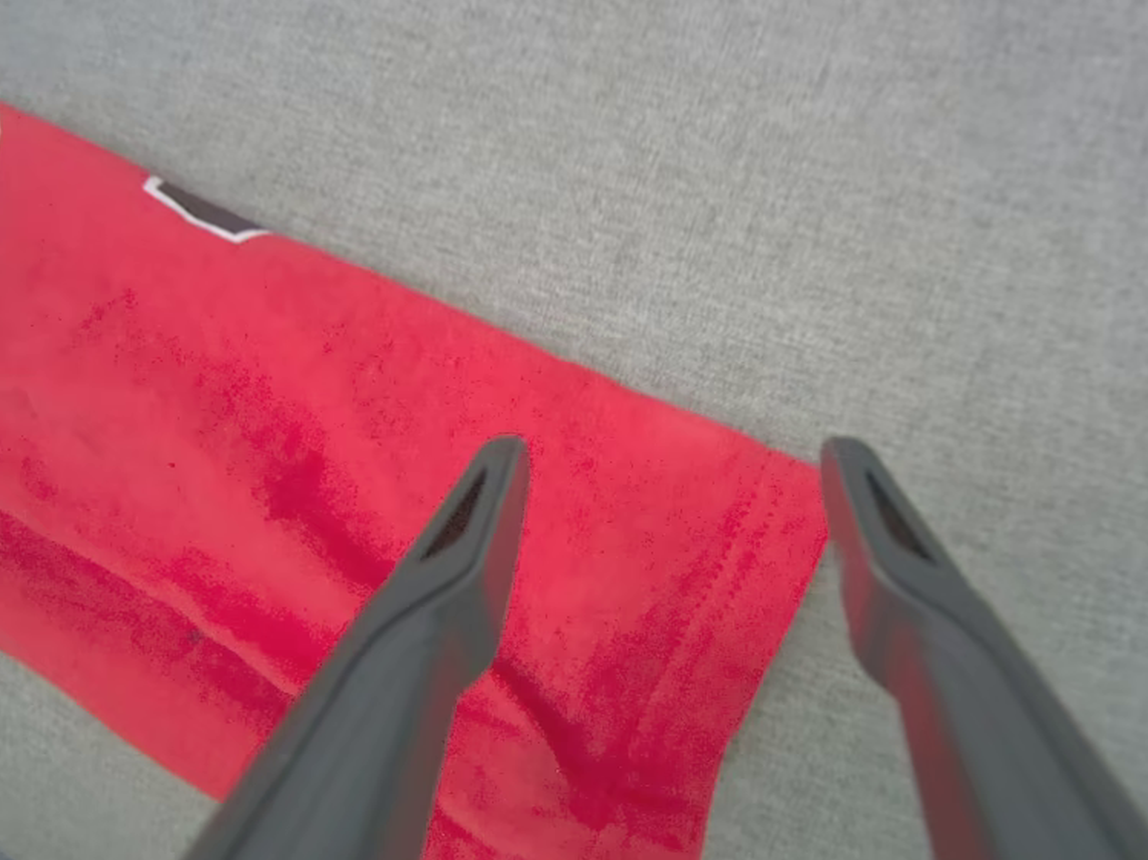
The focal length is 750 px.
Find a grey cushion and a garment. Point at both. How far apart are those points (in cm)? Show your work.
Grey cushion: pixel (1098, 183), depth ≈ 17.0 cm
Garment: pixel (109, 413), depth ≈ 17.6 cm
Offset in the image plane ≈ 23.7 cm
Depth offset = 17.6 - 17.0 = 0.6 cm
Total distance = √(offset in the image plane² + depth offset²) = √(23.7² + 0.6²) = 23.7 cm
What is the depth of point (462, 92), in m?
0.192
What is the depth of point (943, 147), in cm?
17.5
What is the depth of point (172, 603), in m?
0.172
